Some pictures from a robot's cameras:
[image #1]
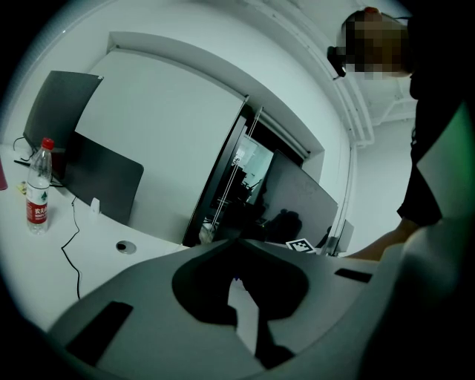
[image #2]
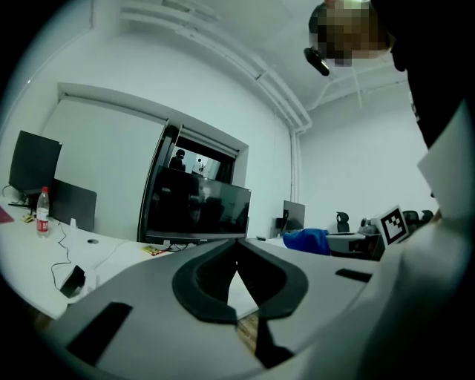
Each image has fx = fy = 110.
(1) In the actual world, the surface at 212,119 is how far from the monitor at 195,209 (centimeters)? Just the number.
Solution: 86.2
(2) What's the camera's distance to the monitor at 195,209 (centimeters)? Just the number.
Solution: 58.5
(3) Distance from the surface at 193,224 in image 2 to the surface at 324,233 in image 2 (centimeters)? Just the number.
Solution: 57.9
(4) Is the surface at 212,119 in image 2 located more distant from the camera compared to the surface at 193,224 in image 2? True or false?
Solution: true
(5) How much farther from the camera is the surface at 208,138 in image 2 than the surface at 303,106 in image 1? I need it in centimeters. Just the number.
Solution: 36.1
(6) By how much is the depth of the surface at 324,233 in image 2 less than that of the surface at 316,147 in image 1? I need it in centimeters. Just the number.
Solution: 74.3
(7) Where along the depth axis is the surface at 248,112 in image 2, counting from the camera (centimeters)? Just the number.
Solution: 130.9
